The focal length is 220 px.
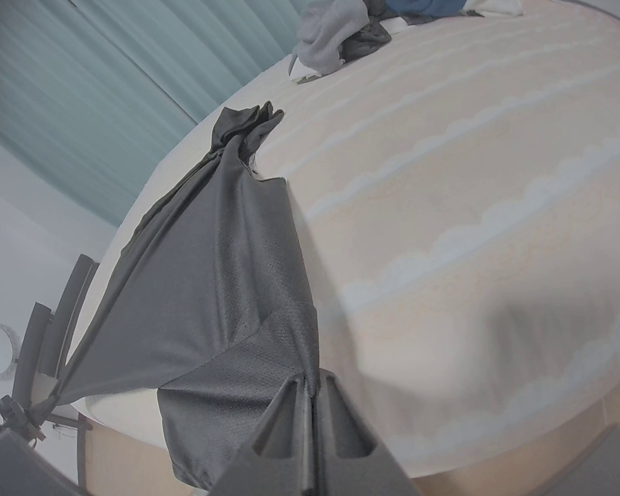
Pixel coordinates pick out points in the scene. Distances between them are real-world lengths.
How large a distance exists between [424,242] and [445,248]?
11mm

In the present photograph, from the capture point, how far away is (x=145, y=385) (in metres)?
0.149

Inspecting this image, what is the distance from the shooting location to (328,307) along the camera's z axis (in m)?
0.109

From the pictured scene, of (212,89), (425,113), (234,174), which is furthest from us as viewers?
(212,89)

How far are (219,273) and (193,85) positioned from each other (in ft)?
5.490

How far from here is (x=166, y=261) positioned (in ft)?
0.769

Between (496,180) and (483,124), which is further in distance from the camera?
(483,124)

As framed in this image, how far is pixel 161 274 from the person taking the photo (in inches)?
8.81

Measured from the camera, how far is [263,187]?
18.1 cm

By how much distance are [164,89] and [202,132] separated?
0.946m

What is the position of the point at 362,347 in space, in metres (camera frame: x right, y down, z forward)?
(0.023, 0.044, 0.089)

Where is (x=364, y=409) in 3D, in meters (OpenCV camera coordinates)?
(0.023, 0.066, 0.075)

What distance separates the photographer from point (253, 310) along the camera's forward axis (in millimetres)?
122

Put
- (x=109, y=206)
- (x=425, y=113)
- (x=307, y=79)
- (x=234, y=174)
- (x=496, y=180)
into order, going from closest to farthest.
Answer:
(x=496, y=180)
(x=425, y=113)
(x=234, y=174)
(x=307, y=79)
(x=109, y=206)

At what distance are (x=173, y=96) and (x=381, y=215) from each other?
1.782m

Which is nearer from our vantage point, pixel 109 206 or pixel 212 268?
pixel 212 268

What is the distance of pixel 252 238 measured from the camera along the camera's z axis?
146 millimetres

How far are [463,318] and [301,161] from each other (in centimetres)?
18.2

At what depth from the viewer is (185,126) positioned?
1364 millimetres

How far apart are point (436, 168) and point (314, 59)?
1.099ft

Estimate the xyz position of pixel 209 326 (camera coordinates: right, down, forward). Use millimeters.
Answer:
(-71, 54, 139)

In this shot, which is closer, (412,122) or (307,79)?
(412,122)

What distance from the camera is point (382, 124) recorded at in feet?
0.556
